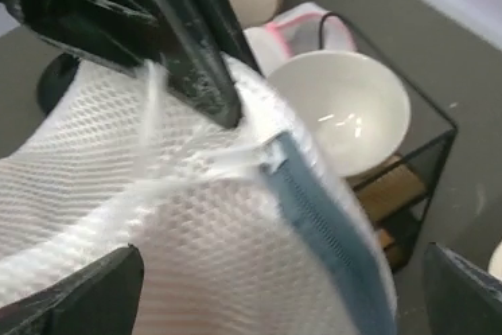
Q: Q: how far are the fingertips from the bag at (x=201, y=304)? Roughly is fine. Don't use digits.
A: Three centimetres.
